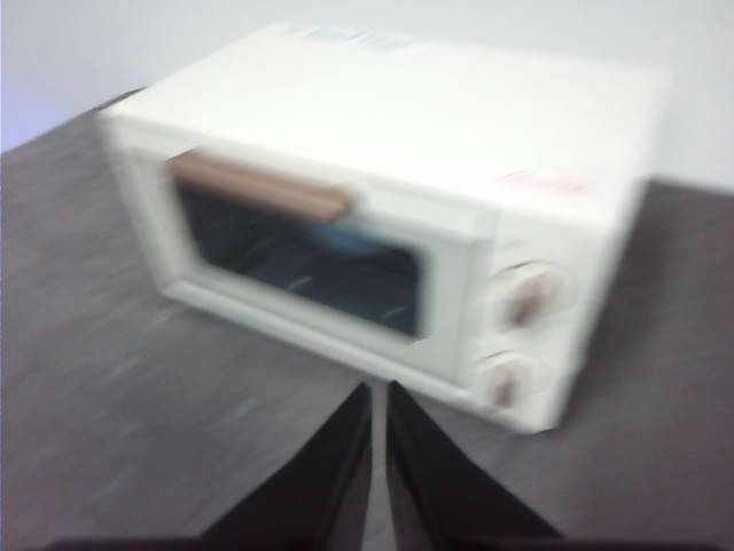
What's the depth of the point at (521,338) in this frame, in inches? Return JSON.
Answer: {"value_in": 12.5}
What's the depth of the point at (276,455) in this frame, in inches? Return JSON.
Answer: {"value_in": 15.4}
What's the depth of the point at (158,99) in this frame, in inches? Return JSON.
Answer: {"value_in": 15.2}
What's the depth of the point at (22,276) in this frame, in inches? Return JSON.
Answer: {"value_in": 22.2}
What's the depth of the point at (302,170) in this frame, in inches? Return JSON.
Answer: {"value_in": 12.6}
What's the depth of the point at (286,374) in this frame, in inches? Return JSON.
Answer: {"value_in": 17.7}
